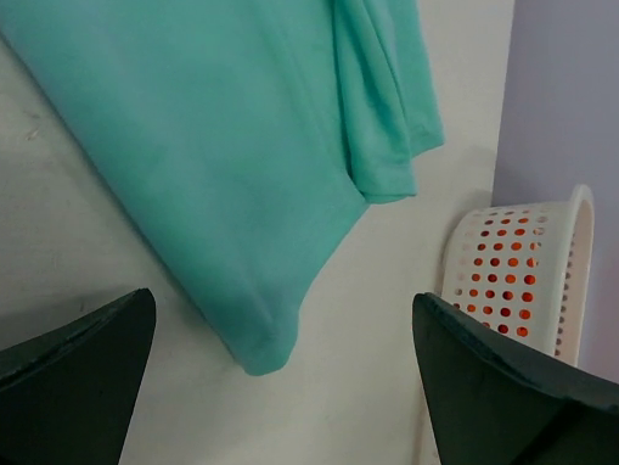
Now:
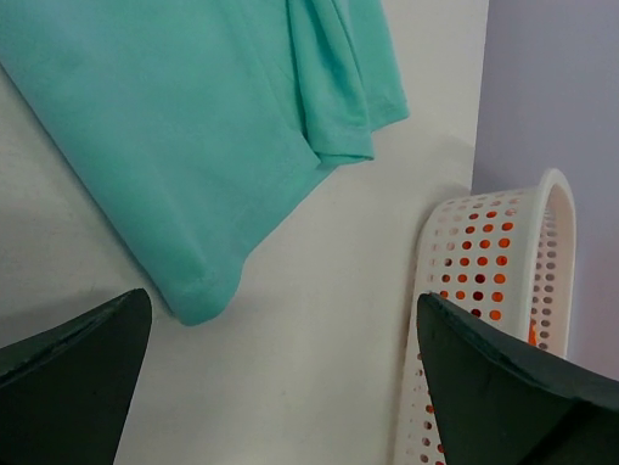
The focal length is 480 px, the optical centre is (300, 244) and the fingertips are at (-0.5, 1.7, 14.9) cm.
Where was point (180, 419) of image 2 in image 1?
[240, 453]
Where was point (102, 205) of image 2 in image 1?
[182, 281]
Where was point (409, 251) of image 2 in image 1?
[436, 262]
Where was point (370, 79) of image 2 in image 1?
[409, 111]
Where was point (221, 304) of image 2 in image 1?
[284, 356]
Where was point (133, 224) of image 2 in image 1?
[207, 294]
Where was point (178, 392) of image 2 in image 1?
[240, 431]
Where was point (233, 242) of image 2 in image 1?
[289, 292]
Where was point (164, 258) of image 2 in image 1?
[234, 321]
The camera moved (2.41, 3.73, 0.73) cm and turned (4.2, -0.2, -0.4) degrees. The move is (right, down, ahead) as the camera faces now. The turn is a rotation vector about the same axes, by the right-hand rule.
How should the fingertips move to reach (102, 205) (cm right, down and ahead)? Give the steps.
Same point in image 1: (182, 281)
Lens distortion: small
Corrected for the turn = (182, 281) rotated by (-4.2, 0.2, 0.4) degrees = (182, 316)
Shift in y = 316 − 205 = 111 px
Pixels from centre = 316 − 244 = 72 px
Depth = (focal length × move down − pixels from centre × move ahead) / shift = (480 × 3.73 − 72 × 0.73) / 111 = (1790.4 − 52.56) / 111 = 1737.84 / 111 = 15.7 cm
Right of the camera = (x − centre x) × depth / focal length = (102 − 300) × 15.7 / 480 = -6.5 cm
Down from the camera = (y − centre y) × depth / focal length = (205 − 244) × 15.7 / 480 = -1.3 cm
From the fingertips = (right, down, depth) − fingertips = (-6.5, -1.3, 15.7) − (-0.5, 1.7, 14.9) = (-6.0, -3.0, 0.8) cm
Would closing now pinch that exact spot? no
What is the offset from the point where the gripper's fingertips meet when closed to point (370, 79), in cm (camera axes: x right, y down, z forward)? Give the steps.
Same point in image 1: (409, 111)
Lens distortion: small
Corrected for the turn = (409, 111) rotated by (-4.2, 0.2, 0.4) degrees = (410, 149)
Shift in y = 149 − 79 = 70 px
Pixels from centre = 149 − 244 = -95 px
Depth = (focal length × move down − pixels from centre × move ahead) / shift = (480 × 3.73 − (-95) × 0.73) / 70 = (1790.4 − (-69.35)) / 70 = 1859.75 / 70 = 26.6 cm
Right of the camera = (x − centre x) × depth / focal length = (370 − 300) × 26.6 / 480 = 3.9 cm
Down from the camera = (y − centre y) × depth / focal length = (79 − 244) × 26.6 / 480 = -9.1 cm
From the fingertips = (right, down, depth) − fingertips = (3.9, -9.1, 26.6) − (-0.5, 1.7, 14.9) = (4.4, -10.8, 11.7) cm
Would closing now pinch that exact spot? no
